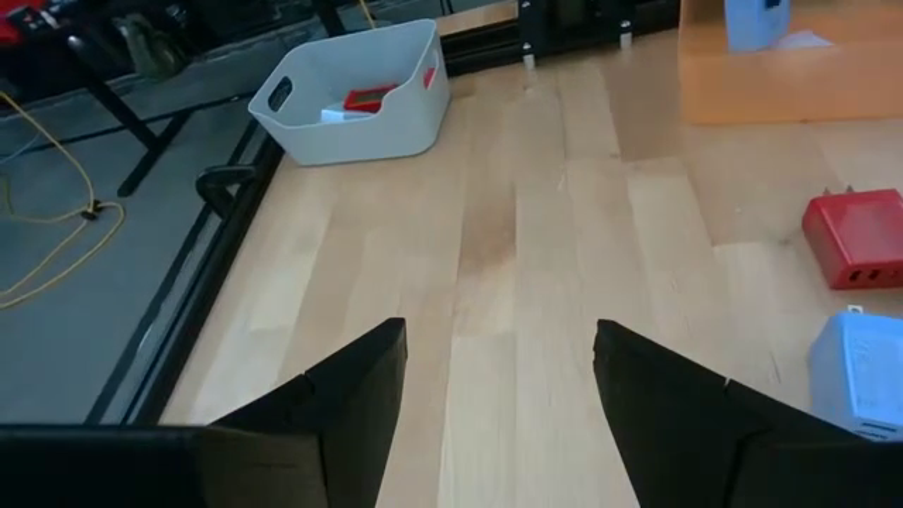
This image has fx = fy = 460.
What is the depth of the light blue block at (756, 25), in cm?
37.7
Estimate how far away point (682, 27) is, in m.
0.391
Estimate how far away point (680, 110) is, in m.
0.404
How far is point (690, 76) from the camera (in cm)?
36.4
